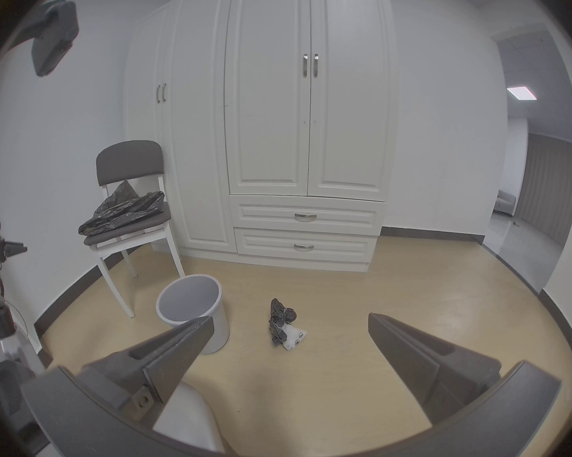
quick q: point (x=245, y=131) under 200 cm from the cam? Return JSON.
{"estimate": true}
For this photo, is point (x=327, y=344) or point (x=339, y=136) closer to the camera? Return JSON.
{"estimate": "point (x=327, y=344)"}
Distance between point (x=427, y=138) and point (x=253, y=206) please
(Unit: centimetres) Round it. Return JSON.
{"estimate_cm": 146}
